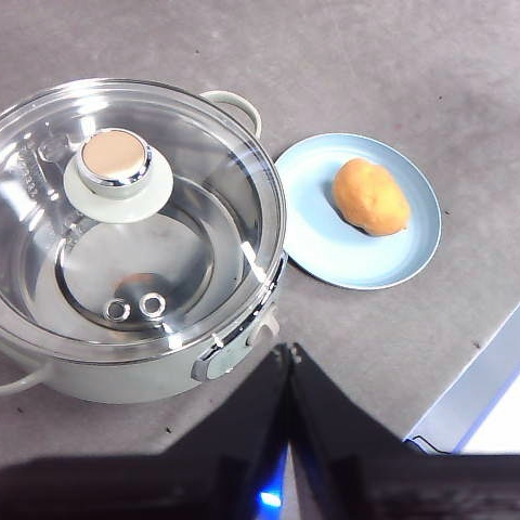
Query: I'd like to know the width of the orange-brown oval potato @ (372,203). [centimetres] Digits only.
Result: 6.7
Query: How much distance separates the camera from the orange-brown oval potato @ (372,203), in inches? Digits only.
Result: 20.3
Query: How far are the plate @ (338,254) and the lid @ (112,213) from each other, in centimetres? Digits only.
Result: 26.9
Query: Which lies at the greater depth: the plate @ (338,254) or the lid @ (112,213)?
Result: plate
